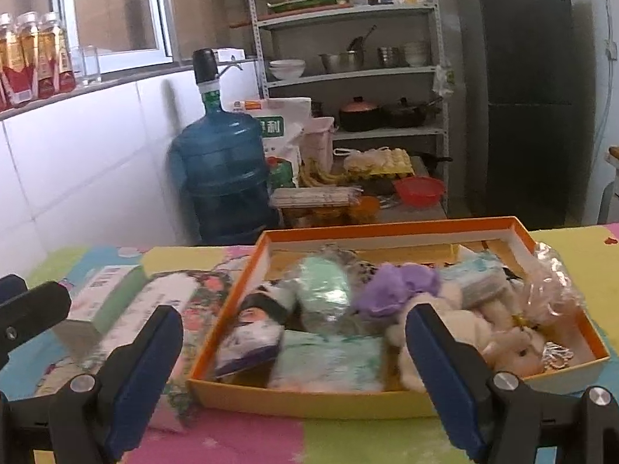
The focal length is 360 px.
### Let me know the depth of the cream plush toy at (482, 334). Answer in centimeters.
18.6

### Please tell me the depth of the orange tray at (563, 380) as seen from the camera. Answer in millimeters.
168

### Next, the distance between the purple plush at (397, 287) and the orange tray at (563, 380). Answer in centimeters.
13.9

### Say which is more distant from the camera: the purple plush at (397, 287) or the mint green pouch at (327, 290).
mint green pouch

